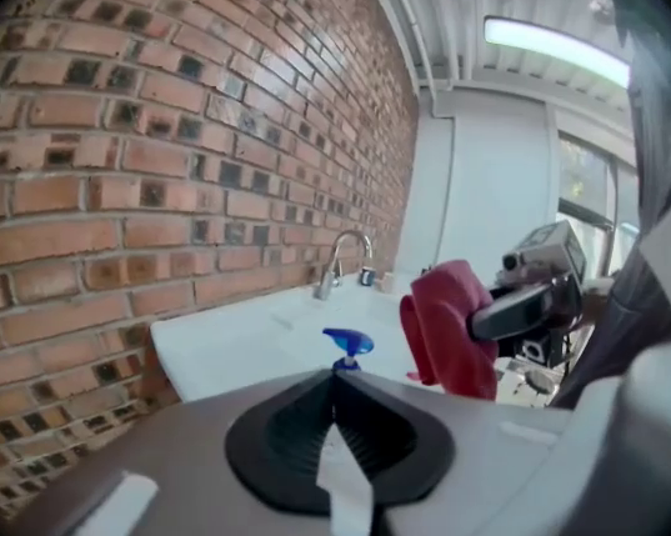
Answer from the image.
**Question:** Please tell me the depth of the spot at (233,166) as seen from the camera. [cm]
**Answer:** 33.4 cm

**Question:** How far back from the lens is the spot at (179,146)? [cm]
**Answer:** 23.4 cm

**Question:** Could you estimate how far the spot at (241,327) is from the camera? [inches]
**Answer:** 15.0 in

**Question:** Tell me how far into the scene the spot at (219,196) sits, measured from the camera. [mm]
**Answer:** 328 mm

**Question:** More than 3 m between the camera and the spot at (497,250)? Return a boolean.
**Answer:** false

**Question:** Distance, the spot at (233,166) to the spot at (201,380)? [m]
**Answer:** 0.400 m

